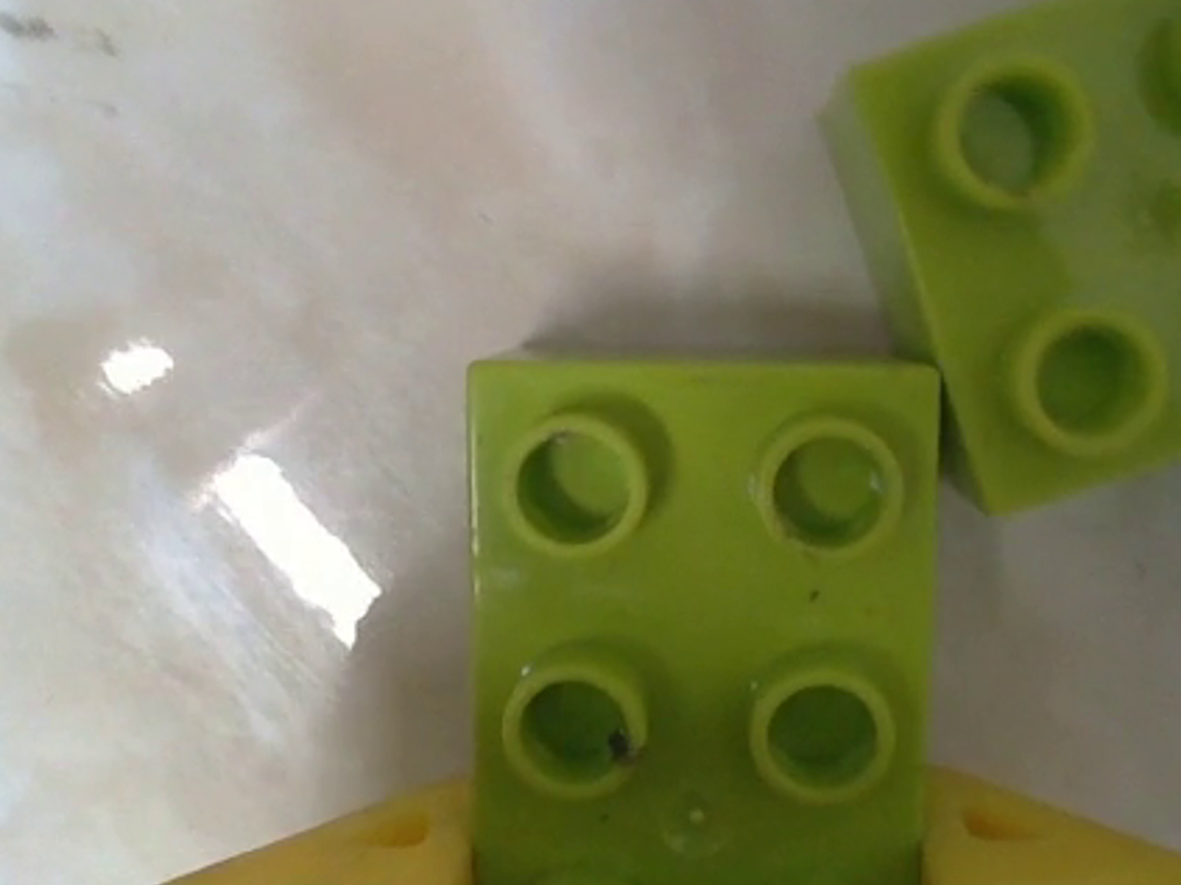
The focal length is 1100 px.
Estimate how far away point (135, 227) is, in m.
0.091
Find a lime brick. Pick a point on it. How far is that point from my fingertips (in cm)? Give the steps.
Where the fingertips would meet: at (683, 831), depth: about 9.3 cm
Lime brick: at (704, 556), depth: about 7.2 cm
Forward = object depth - fingertip depth = 7.2 - 9.3 = -2.1 cm
Right of the fingertips: about 0.1 cm
Down from the fingertips: about -2.6 cm
Straight-line distance = sqrt(forward^2 + right^2 + down^2) = sqrt((-2.1)^2 + 0.1^2 + (-2.6)^2) = 3.3 cm
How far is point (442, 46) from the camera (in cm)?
8.9
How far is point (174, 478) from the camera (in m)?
0.093
